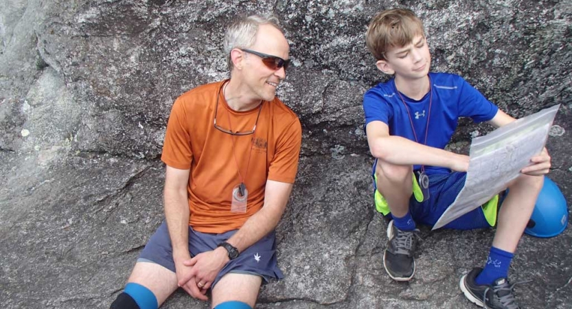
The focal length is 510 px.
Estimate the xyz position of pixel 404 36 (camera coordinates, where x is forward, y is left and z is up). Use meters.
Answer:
(2.36, -0.54, 0.54)

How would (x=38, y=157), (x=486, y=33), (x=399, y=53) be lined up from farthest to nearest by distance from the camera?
(x=38, y=157), (x=486, y=33), (x=399, y=53)

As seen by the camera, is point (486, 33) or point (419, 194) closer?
point (419, 194)

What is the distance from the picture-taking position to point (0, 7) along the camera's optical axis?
4.54 meters

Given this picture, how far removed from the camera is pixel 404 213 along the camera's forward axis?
258cm

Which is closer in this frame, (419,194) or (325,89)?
(419,194)

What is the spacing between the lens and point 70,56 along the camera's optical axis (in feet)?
11.3

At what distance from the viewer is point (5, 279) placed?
2.77 meters

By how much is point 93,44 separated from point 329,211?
1869 mm

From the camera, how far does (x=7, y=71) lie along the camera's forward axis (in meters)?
4.10

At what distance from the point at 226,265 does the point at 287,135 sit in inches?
28.1

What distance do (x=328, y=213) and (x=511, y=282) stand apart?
3.38 feet

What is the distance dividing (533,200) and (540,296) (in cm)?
48

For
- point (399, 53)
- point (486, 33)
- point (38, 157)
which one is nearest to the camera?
point (399, 53)

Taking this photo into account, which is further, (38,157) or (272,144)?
(38,157)

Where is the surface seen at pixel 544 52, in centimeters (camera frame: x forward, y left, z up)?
(304, -153, 60)

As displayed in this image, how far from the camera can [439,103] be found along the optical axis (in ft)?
8.48

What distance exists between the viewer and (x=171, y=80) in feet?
10.9

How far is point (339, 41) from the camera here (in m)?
3.08

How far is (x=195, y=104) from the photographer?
8.54ft

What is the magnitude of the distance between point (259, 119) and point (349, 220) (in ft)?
2.71

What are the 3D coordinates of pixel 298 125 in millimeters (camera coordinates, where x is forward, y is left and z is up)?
(2680, -64, 152)

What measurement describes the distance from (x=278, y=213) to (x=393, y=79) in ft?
2.96
